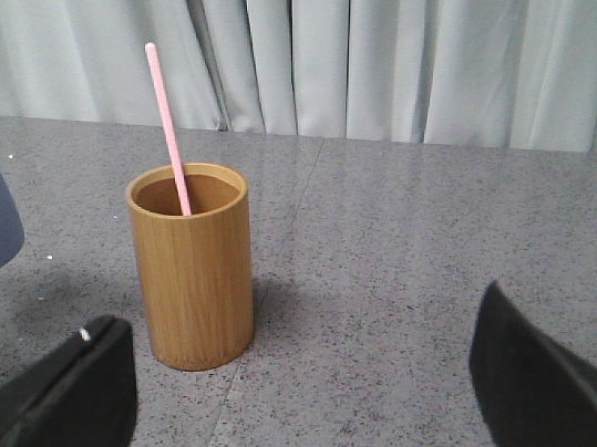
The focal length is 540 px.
Assuming x increases rightward, does the cup have a smaller x-coordinate than the image's centre pixel?
(a) yes
(b) no
Answer: (a)
To place a caption next to the cup outside the gap between the cup and the gripper, should it sit to the right or left of the cup?
(a) right
(b) left
Answer: (b)
